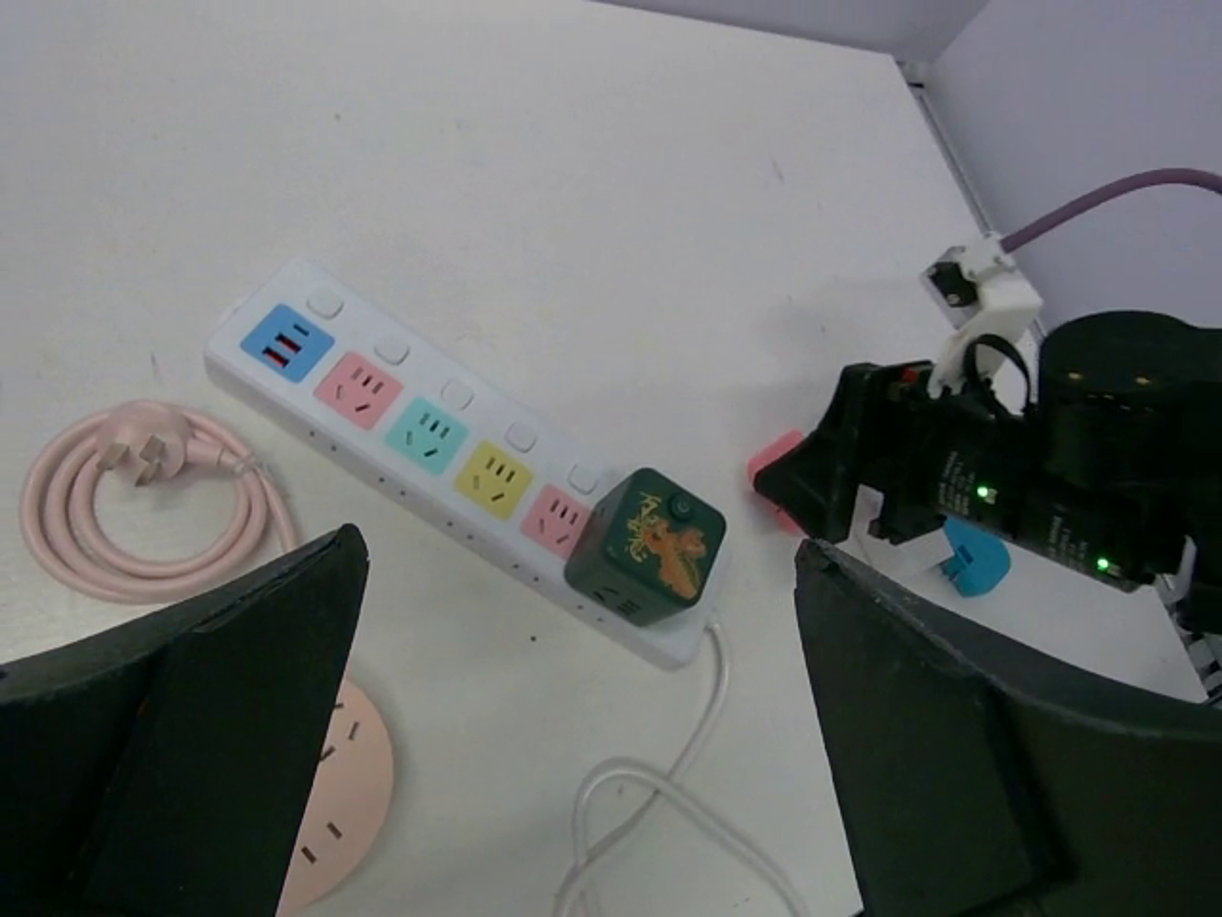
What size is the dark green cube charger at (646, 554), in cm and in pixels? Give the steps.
Actual span ≈ 7.1 cm
Edges: (615, 610), (683, 489)
Span in pixels = √((683 − 615)² + (610 − 489)²) = 139 px
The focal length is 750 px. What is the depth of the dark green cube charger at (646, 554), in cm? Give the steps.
Depth = focal length × actual span ÷ span in pixels = 750 × 7.1 ÷ 139 = 38.3 cm
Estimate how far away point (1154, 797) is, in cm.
5.2
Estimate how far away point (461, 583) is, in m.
0.402
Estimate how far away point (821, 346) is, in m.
0.585
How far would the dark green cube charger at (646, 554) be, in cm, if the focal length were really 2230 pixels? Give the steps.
Depth = focal length × actual span ÷ span in pixels = 2230 × 7.1 ÷ 139 = 113.9 cm
